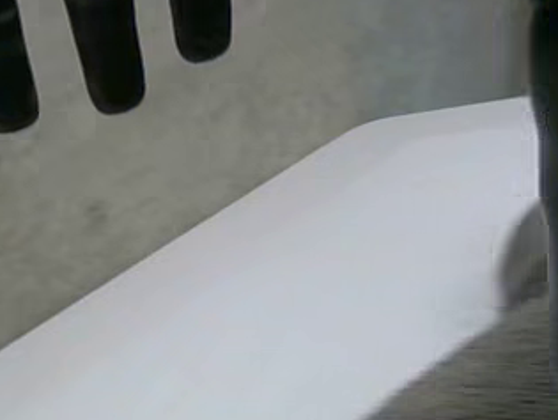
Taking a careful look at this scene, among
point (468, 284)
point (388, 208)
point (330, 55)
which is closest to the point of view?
point (468, 284)

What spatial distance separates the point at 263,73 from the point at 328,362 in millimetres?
550

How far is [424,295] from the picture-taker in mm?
475

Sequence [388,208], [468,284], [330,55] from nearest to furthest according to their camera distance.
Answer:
[468,284]
[388,208]
[330,55]

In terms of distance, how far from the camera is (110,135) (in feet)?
2.488

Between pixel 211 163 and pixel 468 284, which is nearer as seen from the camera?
pixel 468 284

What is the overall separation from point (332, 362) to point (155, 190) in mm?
421

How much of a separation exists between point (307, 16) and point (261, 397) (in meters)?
0.662

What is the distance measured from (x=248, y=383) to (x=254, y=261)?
0.702ft

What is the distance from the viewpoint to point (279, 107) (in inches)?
36.54

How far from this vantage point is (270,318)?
1.716ft

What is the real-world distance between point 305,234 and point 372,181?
4.72 inches

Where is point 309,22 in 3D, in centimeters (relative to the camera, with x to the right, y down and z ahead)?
(3.8, -24.8, 96.8)

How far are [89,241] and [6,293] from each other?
4.18 inches

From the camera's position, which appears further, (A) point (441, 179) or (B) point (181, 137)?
(B) point (181, 137)

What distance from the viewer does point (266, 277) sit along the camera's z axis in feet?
1.972

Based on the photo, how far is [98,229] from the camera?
0.744m

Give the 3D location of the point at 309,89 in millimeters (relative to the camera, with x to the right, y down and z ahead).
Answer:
(38, -160, 967)

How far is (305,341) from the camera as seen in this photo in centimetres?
46.7

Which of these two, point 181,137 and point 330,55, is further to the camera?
point 330,55

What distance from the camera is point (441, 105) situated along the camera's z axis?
1172mm

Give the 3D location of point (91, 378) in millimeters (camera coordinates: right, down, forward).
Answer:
(-148, 132, 528)

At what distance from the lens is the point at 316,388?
40.7 cm
